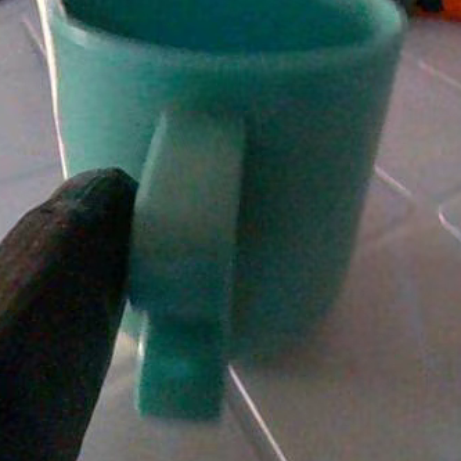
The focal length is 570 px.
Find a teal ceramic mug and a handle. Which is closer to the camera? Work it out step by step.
Teal ceramic mug: pixel (229, 80), depth ≈ 9.5 cm
Handle: pixel (183, 249), depth ≈ 7.3 cm
Depths: 7.3 < 9.5
Closer: handle
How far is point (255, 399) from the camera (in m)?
0.146
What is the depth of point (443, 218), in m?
0.224
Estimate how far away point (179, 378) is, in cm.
8.1
